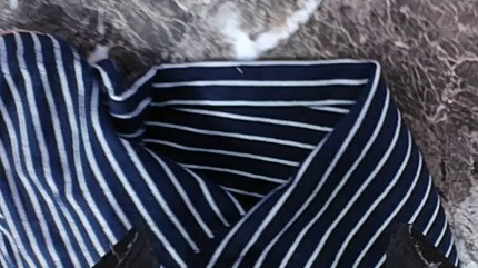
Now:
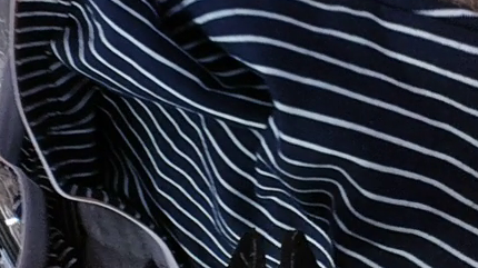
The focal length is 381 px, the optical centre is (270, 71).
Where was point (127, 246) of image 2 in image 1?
out of view
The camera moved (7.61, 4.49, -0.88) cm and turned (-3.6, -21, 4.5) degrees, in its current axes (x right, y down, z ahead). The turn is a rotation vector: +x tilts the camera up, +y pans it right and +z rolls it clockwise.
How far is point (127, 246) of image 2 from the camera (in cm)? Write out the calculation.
Same point in image 1: out of view, so can't triangulate
Depth ≈ 14.8 cm
